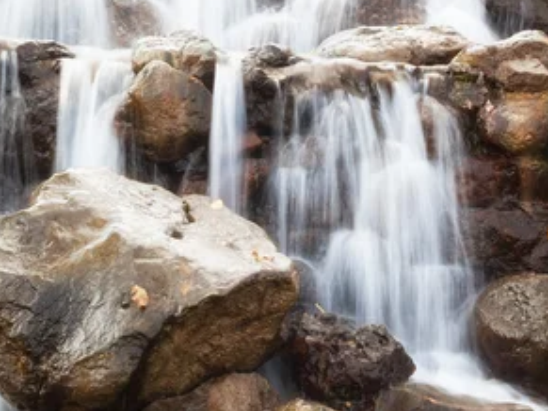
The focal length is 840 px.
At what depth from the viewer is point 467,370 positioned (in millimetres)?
6184

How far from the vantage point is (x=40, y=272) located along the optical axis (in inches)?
186

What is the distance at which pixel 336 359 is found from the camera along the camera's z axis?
542 centimetres

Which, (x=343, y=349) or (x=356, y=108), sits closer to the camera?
(x=343, y=349)

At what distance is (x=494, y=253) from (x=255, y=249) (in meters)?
2.35

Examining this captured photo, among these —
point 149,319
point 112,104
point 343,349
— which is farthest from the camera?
point 112,104

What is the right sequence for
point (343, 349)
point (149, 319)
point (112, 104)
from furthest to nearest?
point (112, 104) → point (343, 349) → point (149, 319)

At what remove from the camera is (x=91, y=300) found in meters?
4.64

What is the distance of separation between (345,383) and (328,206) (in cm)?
180

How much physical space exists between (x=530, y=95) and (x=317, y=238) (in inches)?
82.4

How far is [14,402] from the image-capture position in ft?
15.3

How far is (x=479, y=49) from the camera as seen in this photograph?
7.12m

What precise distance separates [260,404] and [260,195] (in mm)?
2118

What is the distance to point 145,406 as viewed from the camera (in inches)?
191

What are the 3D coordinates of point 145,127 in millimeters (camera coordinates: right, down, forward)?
(-998, -608, 6500)

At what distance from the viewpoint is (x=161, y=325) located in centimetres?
459

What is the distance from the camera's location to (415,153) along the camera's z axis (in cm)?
702

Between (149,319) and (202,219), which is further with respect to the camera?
(202,219)

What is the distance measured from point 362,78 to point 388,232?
1.35 m

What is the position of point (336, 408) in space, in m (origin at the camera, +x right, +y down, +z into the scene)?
(0.39, 1.29, 5.38)

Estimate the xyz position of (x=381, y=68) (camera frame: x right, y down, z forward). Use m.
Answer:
(0.92, -1.17, 7.23)

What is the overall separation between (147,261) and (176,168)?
1977mm

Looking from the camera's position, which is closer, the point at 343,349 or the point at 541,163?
the point at 343,349
